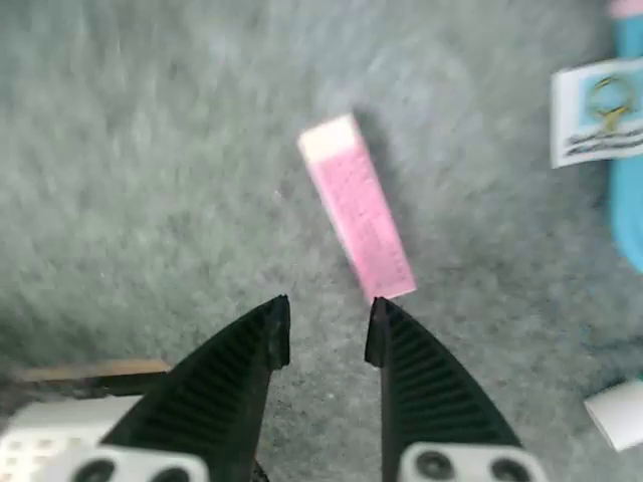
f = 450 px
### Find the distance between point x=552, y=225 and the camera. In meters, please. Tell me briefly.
It's about 0.155 metres away.

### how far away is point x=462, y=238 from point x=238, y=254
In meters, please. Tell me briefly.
Roughly 0.078 metres.

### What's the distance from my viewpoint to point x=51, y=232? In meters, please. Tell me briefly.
Approximately 0.153 metres.

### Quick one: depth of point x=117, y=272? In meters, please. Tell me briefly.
The camera is 0.159 metres from point x=117, y=272.

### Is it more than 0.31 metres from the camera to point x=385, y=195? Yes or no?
No.

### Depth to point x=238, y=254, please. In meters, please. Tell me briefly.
The camera is 0.157 metres from point x=238, y=254.

